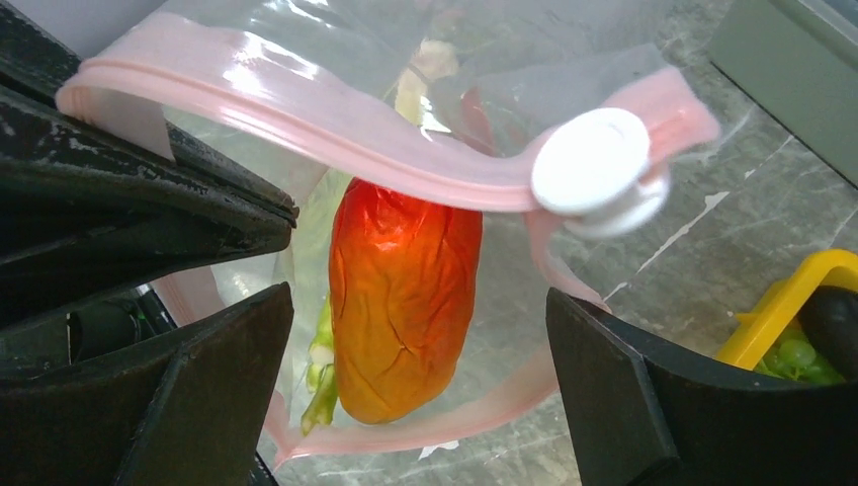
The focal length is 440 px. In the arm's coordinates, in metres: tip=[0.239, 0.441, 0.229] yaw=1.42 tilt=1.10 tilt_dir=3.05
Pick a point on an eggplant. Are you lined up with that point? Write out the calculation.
Eggplant: at (830, 309)
Where the gripper would land, going straight down: (419, 296)
Gap right in the picture ≈ 0.236 m
Gap up in the picture ≈ 0.004 m
Picture right, in the arm's axes = (cos(yaw), sin(yaw)) = (cos(1.42), sin(1.42)) = (0.150, 0.989)
Picture up, in the arm's axes = (-sin(yaw), cos(yaw)) = (-0.989, 0.150)
Move = gap right × picture right + gap up × picture up = 0.236 × (0.150, 0.989) + 0.004 × (-0.989, 0.150) = (0.031, 0.234) m
Goal = tip + move = (0.239, 0.441) + (0.031, 0.234) = (0.270, 0.675) m
Distance to move = √(0.031² + 0.234²) = 0.236 m
Lined up (within 0.02 m)? 0.236 ≥ 0.02, so no
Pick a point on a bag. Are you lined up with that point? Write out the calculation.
Bag: at (490, 70)
Where the gripper would land, going straight down: (419, 296)
Gap right in the picture ≈ 0.028 m
Gap up in the picture ≈ 0.226 m
Picture right, in the arm's axes = (cos(yaw), sin(yaw)) = (cos(1.42), sin(1.42)) = (0.150, 0.989)
Picture up, in the arm's axes = (-sin(yaw), cos(yaw)) = (-0.989, 0.150)
Move = gap right × picture right + gap up × picture up = 0.028 × (0.150, 0.989) + 0.226 × (-0.989, 0.150) = (-0.219, 0.062) m
Goal = tip + move = (0.239, 0.441) + (-0.219, 0.062) = (0.020, 0.503) m
Distance to move = √((-0.219)² + 0.062²) = 0.228 m
Lined up (within 0.02 m)? 0.228 ≥ 0.02, so no
